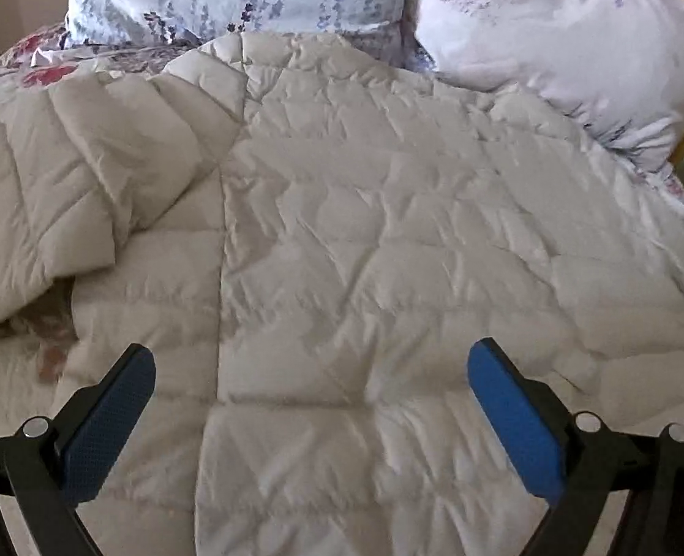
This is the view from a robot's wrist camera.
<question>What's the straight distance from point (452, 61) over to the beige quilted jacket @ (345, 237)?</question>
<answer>Best guess: 27.0 centimetres.</answer>
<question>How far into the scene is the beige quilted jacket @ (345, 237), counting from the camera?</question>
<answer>Depth: 19.2 centimetres.</answer>
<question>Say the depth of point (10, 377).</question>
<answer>I'd say 12.4 centimetres.</answer>
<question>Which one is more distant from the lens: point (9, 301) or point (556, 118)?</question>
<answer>Looks like point (556, 118).</answer>
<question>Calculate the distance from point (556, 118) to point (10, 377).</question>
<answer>Estimated: 51.0 centimetres.</answer>
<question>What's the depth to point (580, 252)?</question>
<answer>Maybe 23.5 centimetres.</answer>
